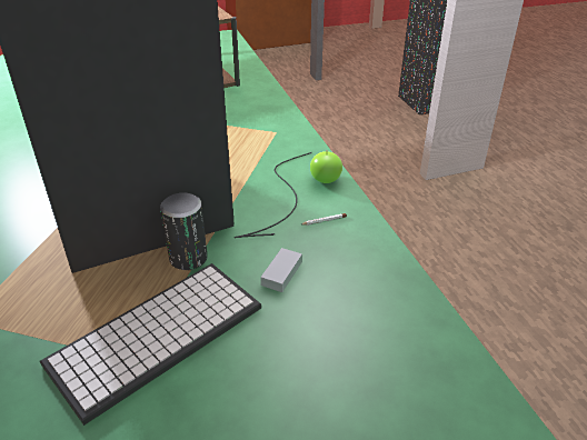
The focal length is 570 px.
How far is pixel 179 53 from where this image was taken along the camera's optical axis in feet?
2.74

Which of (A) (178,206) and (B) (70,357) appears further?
(A) (178,206)

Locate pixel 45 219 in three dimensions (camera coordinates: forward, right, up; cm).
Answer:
(108.8, -47.4, 0.1)

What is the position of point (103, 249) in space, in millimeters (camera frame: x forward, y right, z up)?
(971, -323, -50)

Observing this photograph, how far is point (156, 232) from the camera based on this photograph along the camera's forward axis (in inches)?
39.37

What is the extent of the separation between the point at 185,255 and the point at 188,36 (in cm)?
35.1

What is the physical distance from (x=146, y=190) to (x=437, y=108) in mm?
1685

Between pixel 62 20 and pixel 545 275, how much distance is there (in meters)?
1.87

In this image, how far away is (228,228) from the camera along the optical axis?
106.8 centimetres

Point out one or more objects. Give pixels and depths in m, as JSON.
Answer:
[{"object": "can", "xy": [183, 231], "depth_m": 0.919}, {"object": "keyboard", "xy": [147, 341], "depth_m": 0.832}, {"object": "block", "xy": [281, 270], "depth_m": 0.947}]

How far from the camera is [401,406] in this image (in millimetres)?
768

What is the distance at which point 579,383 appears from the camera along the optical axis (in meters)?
1.70

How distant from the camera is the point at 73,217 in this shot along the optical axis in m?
0.91

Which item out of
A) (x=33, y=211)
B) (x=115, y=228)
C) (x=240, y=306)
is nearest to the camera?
(x=240, y=306)

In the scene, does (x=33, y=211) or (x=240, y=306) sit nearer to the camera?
(x=240, y=306)

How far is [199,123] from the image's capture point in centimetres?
91.6

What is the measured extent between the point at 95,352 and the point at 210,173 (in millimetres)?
345

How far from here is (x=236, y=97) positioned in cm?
150.9
